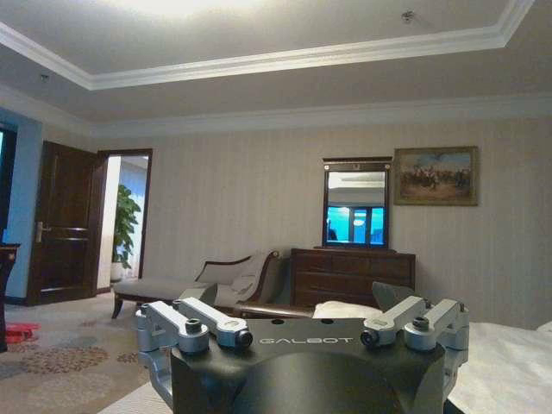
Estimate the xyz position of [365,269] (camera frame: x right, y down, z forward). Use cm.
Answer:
(81.0, 52.9, 311.1)

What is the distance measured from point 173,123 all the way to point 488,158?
143.85 inches

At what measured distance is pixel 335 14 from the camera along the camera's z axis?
95.72 inches

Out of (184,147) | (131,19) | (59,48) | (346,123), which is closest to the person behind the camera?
(131,19)

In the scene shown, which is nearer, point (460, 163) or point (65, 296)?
point (460, 163)

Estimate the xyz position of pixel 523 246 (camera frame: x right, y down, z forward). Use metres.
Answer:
(2.330, 0.325, 3.173)

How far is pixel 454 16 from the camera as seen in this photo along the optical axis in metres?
2.40

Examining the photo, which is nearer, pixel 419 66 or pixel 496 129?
pixel 419 66

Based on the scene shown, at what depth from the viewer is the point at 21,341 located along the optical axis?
2.73 m

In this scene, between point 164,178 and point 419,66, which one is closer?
point 419,66

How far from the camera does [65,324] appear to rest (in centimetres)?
324.5

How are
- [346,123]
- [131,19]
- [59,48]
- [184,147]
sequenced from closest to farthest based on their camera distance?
1. [131,19]
2. [59,48]
3. [346,123]
4. [184,147]

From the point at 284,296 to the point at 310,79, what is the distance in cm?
218.4

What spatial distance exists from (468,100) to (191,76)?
109.73 inches

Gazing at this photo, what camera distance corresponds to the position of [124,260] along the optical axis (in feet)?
17.19

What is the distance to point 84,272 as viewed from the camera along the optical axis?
14.808 feet

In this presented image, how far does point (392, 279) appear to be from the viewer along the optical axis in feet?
9.92

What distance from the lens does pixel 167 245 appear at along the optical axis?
4.27m

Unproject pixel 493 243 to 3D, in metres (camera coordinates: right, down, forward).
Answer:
(2.089, 0.307, 3.246)

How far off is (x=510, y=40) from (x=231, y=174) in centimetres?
290.3

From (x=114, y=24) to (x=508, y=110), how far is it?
3.65 meters

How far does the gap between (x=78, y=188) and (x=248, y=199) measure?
229.2cm

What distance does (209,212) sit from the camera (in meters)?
4.15
